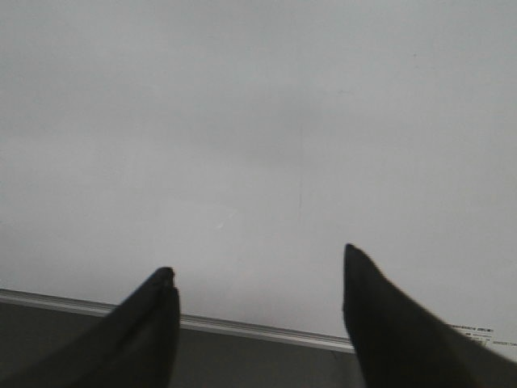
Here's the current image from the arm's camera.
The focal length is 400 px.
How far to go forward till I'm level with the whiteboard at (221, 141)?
around 0.224 m
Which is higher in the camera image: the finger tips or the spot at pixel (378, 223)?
the spot at pixel (378, 223)
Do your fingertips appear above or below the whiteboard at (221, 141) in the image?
below
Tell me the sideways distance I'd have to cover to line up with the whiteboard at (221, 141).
left 0.033 m
